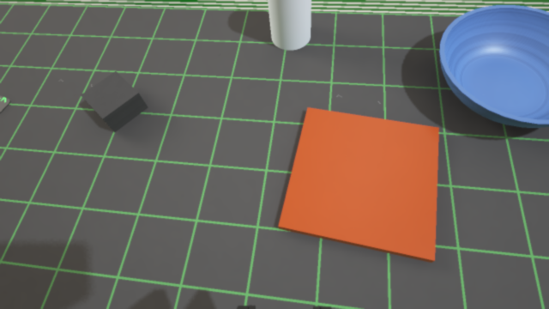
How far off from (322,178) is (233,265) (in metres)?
0.076

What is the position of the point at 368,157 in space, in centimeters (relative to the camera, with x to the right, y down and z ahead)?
(6.1, 0.2, 22.5)

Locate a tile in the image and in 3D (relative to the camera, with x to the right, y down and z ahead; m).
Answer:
[364, 184], at (0.056, 0.018, 0.216)

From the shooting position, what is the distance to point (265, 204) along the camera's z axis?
220 mm

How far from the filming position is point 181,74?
0.915 ft

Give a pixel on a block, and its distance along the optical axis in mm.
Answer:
[115, 100], 248 mm

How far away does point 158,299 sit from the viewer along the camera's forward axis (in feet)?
0.648

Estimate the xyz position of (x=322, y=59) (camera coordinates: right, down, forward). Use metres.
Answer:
(0.038, -0.075, 0.275)

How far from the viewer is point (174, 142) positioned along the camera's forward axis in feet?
0.813

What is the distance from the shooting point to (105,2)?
172.1cm

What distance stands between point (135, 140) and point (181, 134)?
34 millimetres

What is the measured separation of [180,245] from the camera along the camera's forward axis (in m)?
0.212

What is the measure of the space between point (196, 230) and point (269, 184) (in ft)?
0.176

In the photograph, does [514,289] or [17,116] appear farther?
[17,116]

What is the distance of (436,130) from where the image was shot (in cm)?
23.1

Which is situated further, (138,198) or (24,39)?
(24,39)

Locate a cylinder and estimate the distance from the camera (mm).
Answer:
[290, 23], 259 mm

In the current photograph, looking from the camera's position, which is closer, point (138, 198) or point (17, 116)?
point (138, 198)

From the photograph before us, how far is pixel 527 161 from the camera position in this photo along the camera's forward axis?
0.221 meters

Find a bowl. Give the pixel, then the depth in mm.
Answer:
(500, 63), 255 mm

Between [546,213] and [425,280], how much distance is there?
0.281 feet
